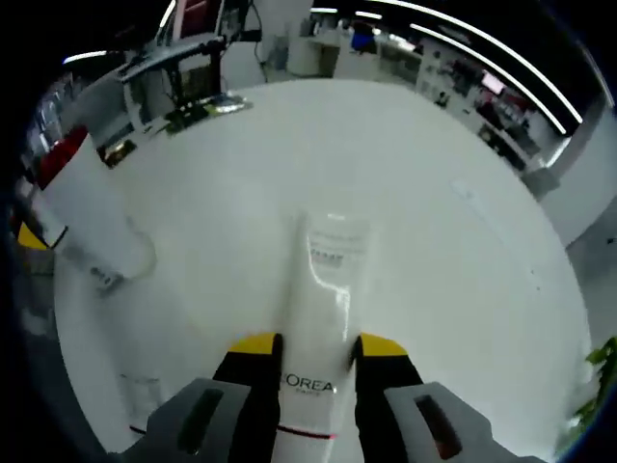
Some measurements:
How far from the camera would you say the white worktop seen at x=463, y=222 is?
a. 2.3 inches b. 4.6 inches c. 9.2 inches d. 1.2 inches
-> c.
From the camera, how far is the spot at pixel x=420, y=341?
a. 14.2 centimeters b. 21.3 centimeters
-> a.
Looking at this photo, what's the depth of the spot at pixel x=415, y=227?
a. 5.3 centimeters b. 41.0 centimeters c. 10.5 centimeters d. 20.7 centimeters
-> d.
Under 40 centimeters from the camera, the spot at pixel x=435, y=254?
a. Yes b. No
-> a.
